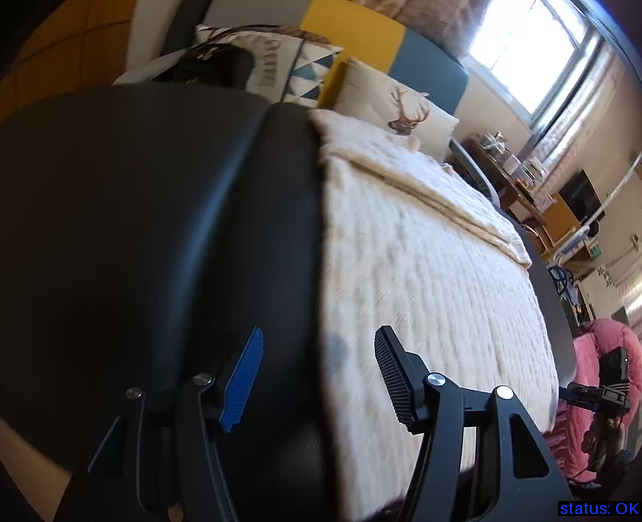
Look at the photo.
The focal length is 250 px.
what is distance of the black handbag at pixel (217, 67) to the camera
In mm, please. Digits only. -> 478
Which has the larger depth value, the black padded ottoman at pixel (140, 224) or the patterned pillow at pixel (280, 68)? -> patterned pillow
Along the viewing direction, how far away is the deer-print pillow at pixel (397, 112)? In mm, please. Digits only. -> 698
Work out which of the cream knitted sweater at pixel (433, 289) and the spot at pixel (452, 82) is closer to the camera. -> cream knitted sweater at pixel (433, 289)
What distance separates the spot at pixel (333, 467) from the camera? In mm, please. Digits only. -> 98
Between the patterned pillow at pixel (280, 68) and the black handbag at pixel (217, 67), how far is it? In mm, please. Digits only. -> 200
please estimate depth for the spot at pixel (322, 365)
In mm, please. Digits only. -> 129
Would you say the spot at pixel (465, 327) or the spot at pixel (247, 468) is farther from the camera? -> spot at pixel (465, 327)
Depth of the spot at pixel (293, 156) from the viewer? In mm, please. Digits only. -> 257
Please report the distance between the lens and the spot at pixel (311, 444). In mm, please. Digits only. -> 105
